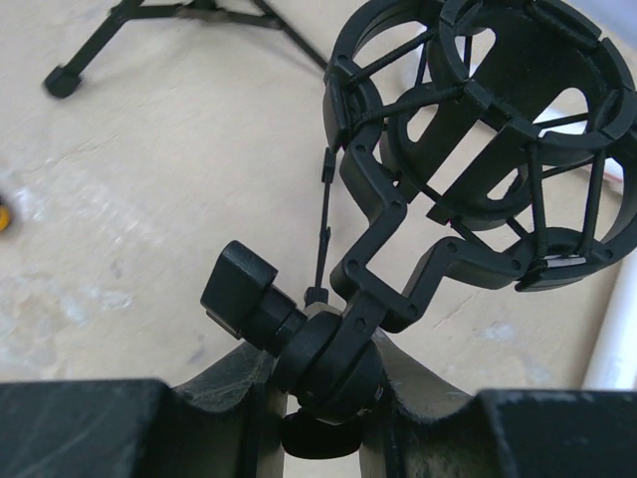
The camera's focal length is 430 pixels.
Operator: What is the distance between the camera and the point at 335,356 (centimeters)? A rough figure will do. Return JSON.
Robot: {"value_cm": 10}
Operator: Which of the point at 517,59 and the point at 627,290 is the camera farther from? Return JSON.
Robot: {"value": "point at 627,290"}
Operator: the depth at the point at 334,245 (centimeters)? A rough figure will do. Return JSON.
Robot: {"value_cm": 28}
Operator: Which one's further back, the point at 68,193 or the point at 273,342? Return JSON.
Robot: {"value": "point at 68,193"}
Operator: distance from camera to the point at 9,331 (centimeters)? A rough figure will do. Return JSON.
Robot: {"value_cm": 25}
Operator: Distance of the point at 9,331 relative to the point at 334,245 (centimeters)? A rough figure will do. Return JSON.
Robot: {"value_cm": 20}
